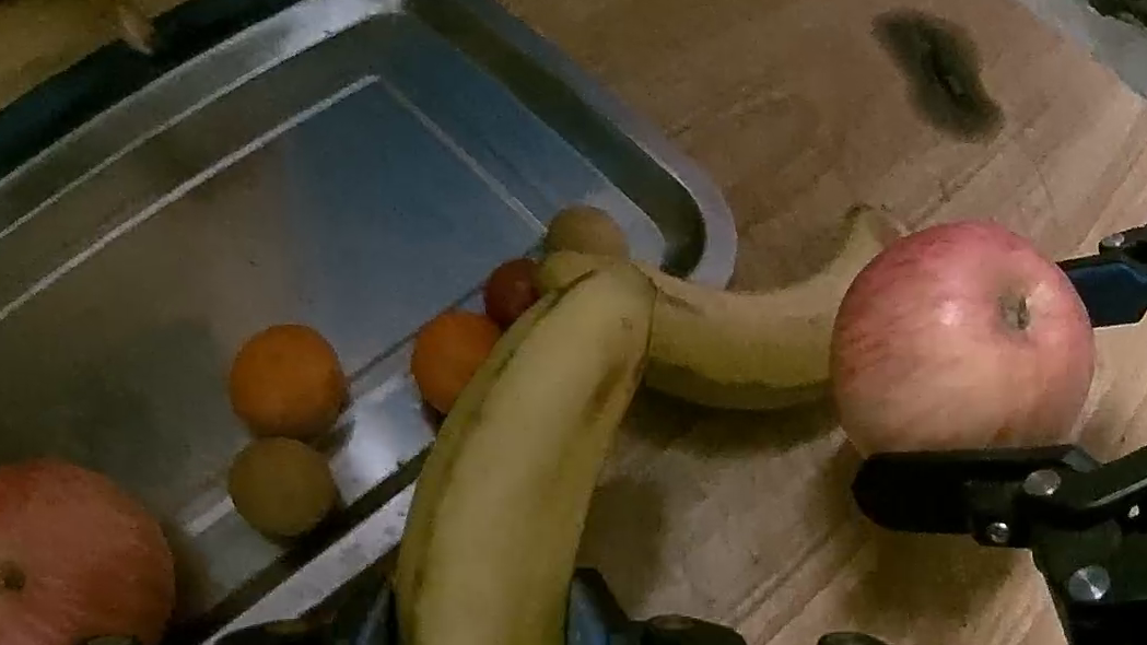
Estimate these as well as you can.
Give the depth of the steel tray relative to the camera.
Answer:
0.272 m.
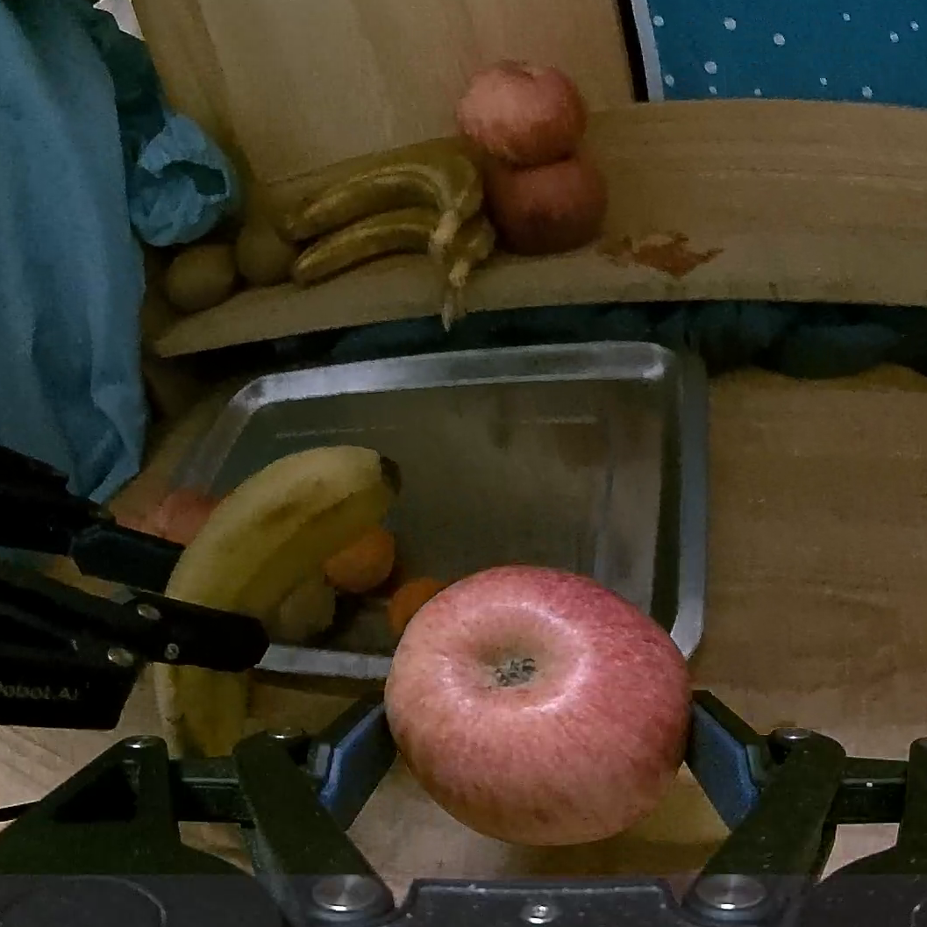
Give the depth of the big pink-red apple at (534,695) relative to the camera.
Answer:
0.112 m.
